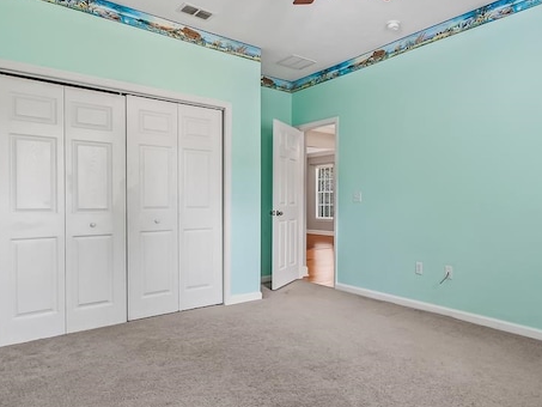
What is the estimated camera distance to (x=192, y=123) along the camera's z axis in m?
3.72

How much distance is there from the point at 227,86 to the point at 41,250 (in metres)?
2.30

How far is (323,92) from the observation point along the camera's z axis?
4859 mm

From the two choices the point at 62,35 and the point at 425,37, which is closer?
the point at 62,35

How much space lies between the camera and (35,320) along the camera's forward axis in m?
2.89

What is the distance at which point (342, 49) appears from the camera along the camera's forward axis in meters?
4.16

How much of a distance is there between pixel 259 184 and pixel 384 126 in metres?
1.53

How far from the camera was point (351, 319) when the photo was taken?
347cm

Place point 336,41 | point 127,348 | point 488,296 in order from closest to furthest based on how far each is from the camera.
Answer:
point 127,348, point 488,296, point 336,41

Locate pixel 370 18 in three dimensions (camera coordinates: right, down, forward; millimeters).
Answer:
(918, -1712, 3430)

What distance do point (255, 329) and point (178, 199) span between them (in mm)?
1418

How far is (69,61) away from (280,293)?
10.2ft

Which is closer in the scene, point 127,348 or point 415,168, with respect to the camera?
point 127,348

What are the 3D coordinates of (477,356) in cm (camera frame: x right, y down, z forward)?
(144, 106, 265)

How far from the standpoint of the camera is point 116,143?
3266 mm

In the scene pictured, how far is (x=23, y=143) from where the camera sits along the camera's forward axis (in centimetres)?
284

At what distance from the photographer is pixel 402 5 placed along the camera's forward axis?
3.20 metres

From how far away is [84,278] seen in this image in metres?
3.13

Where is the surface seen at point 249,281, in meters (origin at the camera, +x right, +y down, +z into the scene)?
(-0.23, 0.85, 4.10)

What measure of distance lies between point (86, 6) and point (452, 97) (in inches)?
131

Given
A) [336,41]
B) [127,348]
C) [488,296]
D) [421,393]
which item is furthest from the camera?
[336,41]

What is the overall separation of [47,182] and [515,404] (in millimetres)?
3407

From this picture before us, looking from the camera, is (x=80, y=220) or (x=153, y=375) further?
(x=80, y=220)
